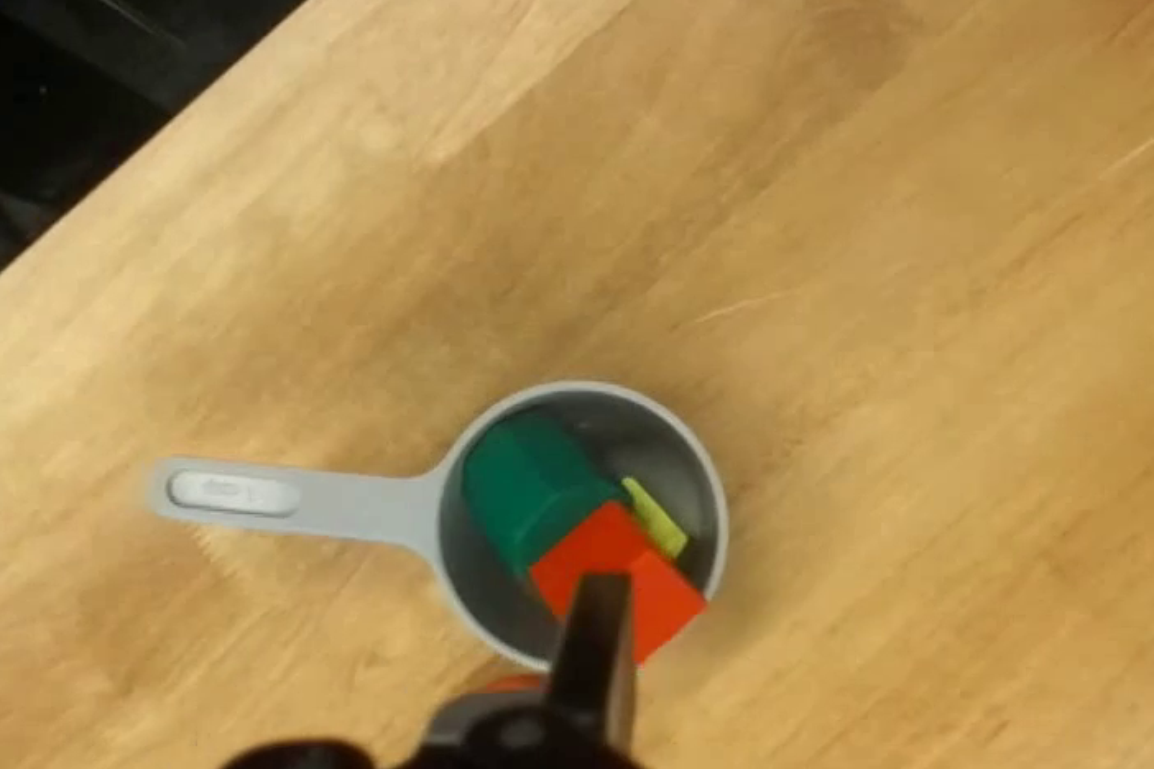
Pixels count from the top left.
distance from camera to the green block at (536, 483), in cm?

33.5 cm.

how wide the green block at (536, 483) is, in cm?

3.6 cm.

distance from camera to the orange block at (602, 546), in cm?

32.6 cm.

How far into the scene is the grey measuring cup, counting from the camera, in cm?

34.8 cm.

